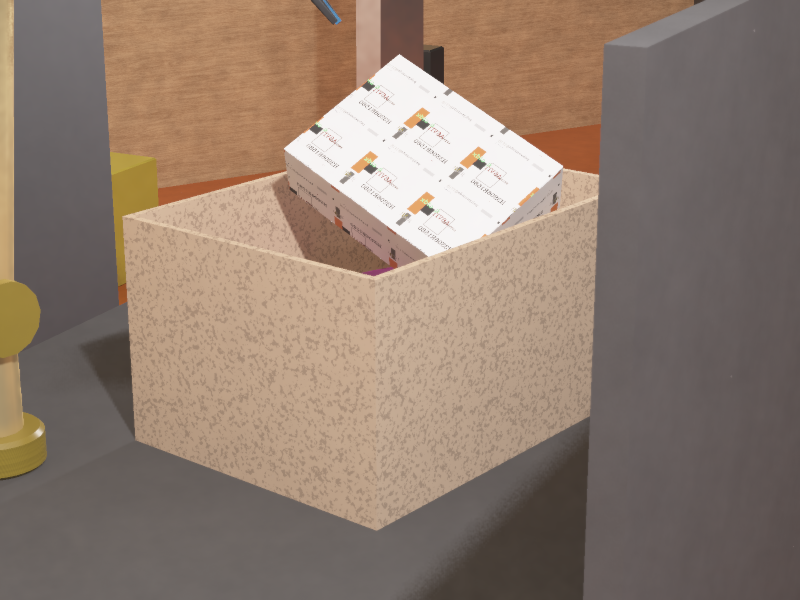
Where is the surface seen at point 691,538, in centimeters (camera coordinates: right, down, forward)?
(16.1, 13.1, 90.5)

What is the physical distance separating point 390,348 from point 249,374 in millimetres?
155

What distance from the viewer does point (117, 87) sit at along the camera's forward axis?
15.923ft

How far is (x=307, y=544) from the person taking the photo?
1352 mm

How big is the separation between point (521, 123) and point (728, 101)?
486.4 centimetres

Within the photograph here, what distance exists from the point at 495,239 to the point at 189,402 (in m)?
0.32

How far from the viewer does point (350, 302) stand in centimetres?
132.9

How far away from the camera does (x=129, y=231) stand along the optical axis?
1.49 meters

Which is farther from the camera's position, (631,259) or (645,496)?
(645,496)

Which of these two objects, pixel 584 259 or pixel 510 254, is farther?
pixel 584 259

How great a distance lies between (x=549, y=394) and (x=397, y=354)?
24.7 cm

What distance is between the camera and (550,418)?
155.5 cm

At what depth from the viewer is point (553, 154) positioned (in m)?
5.42

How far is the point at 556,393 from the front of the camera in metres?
1.55

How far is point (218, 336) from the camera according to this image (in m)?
1.44

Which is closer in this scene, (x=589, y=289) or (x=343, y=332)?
(x=343, y=332)

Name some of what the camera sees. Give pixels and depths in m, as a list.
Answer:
- box (418, 168): 1.521 m

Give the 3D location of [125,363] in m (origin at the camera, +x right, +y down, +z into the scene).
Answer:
(-0.293, 0.068, 1.752)
